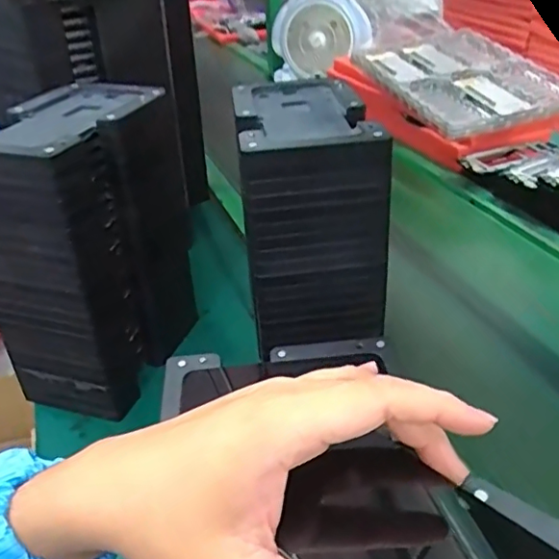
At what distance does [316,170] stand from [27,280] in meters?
0.262

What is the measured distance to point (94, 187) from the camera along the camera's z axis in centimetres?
49.7

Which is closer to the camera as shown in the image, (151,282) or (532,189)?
(151,282)

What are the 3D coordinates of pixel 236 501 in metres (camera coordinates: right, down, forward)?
(-0.016, 0.083, 0.212)

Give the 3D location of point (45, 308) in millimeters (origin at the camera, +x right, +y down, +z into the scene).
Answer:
(-203, 25, 502)

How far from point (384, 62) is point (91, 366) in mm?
979

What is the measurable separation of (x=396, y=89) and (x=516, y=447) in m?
0.799

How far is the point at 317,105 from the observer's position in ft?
1.699

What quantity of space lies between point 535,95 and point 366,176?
0.791 meters

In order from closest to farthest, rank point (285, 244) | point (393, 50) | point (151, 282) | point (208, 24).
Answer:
point (285, 244) < point (151, 282) < point (393, 50) < point (208, 24)

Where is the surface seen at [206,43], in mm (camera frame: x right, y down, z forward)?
(-333, -1076, 2644)

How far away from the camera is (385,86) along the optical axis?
3.791 ft

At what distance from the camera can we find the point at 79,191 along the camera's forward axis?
0.465m

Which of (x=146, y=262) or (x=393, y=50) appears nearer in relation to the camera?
(x=146, y=262)

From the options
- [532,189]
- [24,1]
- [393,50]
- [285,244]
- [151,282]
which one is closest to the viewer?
[285,244]

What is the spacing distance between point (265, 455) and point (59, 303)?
1.096ft

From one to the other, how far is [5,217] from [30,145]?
0.059 m

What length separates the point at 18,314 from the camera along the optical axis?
51.7cm

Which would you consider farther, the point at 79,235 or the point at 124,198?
the point at 124,198

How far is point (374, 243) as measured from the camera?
1.531 ft

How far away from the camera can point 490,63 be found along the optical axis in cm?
117.7

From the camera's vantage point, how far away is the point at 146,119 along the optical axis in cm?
52.9

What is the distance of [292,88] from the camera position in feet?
1.877
